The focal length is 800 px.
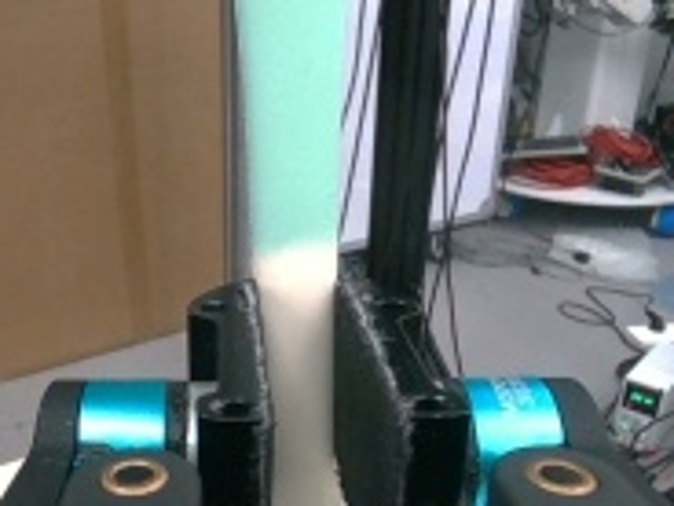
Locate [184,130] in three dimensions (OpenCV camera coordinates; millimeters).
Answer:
(-365, -291, 1895)

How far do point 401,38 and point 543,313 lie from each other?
3.795 feet

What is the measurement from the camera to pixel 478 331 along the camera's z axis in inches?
85.66

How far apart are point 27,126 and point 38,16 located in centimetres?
22.5

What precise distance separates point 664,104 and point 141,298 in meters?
2.330

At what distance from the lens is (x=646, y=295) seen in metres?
2.422

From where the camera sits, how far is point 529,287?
96.32 inches

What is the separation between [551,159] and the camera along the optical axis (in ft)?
9.780

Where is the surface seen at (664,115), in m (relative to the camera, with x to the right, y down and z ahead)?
(1.195, -0.500, 3.223)

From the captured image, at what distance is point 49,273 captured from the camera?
1788 mm

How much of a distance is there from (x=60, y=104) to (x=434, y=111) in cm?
81.2

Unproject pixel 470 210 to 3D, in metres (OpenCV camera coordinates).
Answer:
(0.410, -0.128, 2.638)

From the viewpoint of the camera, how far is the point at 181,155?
1.907m

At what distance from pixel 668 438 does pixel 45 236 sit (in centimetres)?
138.2

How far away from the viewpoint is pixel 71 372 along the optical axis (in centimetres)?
186.1

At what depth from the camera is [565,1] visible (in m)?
2.835

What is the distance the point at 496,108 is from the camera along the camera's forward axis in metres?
2.515
